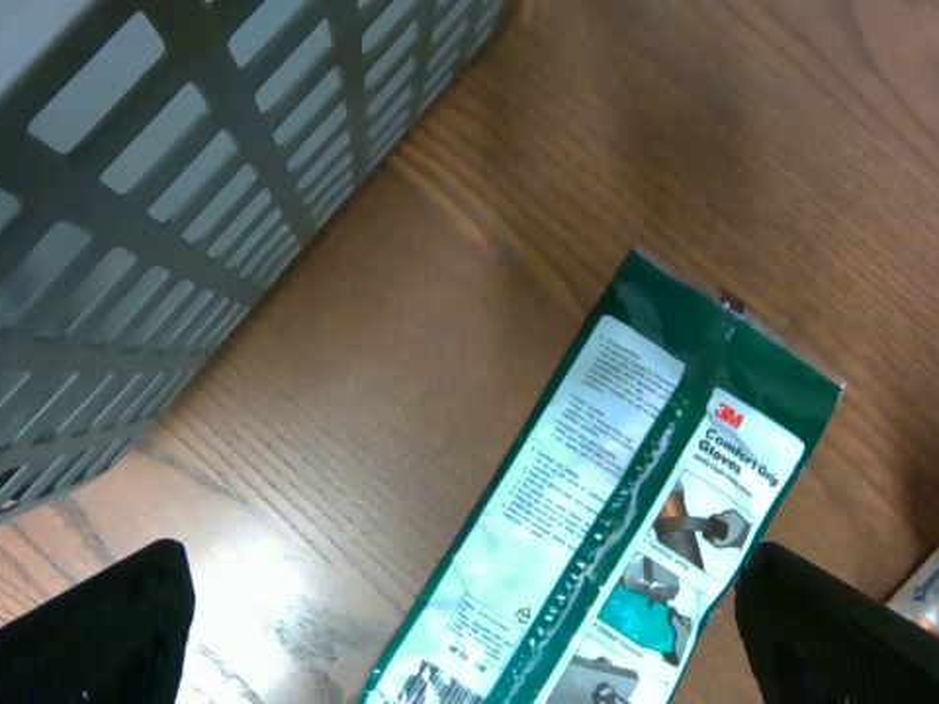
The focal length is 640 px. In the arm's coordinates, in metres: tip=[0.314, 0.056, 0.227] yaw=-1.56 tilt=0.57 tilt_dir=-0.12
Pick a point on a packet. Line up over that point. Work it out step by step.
Packet: pixel (662, 448)
Spot straight below the gripper: (421, 468)
Gap right in the picture: about 0.123 m
Gap up in the picture: about 0.011 m
Picture right, in the arm's axes = (cos(yaw), sin(yaw)) = (cos(-1.56), sin(-1.56)) = (0.011, -1.000)
Picture up, in the arm's axes = (-sin(yaw), cos(yaw)) = (1.000, 0.011)
Move = gap right * picture right + gap up * picture up = 0.123 * (0.011, -1.000) + 0.011 * (1.000, 0.011) = (0.012, -0.123) m
Goal = tip + move = (0.314, 0.056) + (0.012, -0.123) = (0.326, -0.067) m
Length of the move = sqrt(0.012^2 + (-0.123)^2) = 0.124 m
Lined up before the move (within 0.02 m)? 0.124 >= 0.02, so no
